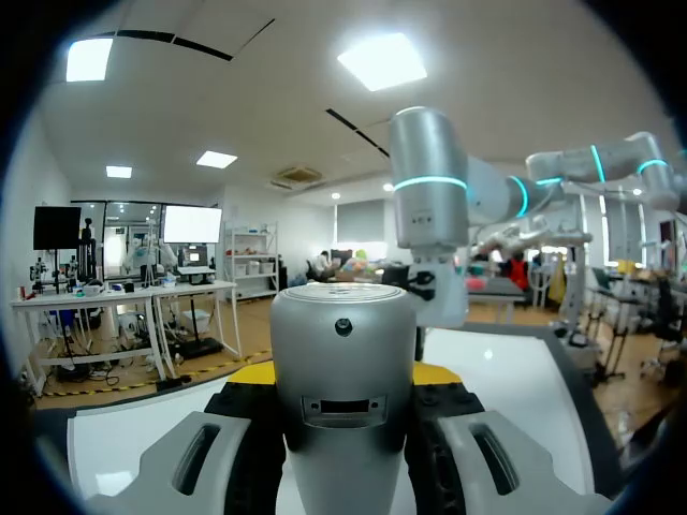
Distance of pixel <369, 205> from camera < 3 metres? Reply YES or NO.
NO.
what depth is pixel <496, 372> at
[m]
Roughly 0.35 metres.
how far away is pixel <399, 180> from the camera in this shot
[m]
Roughly 0.26 metres.
